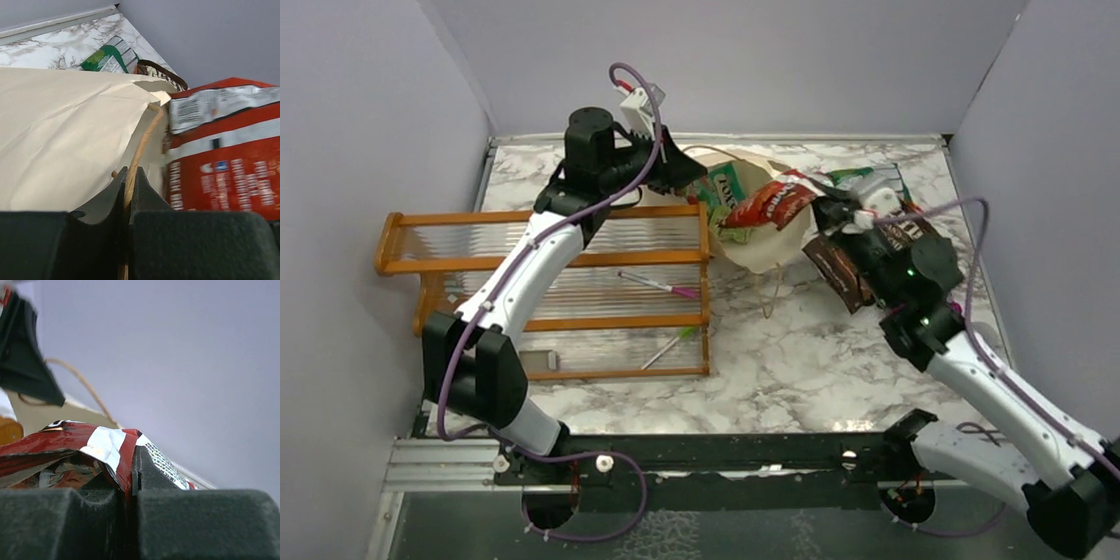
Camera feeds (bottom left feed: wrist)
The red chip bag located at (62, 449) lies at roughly 4 inches from the camera.
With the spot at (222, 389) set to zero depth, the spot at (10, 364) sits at -12 inches.
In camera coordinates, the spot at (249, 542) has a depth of 1 inch.
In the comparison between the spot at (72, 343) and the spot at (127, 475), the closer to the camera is the spot at (127, 475).
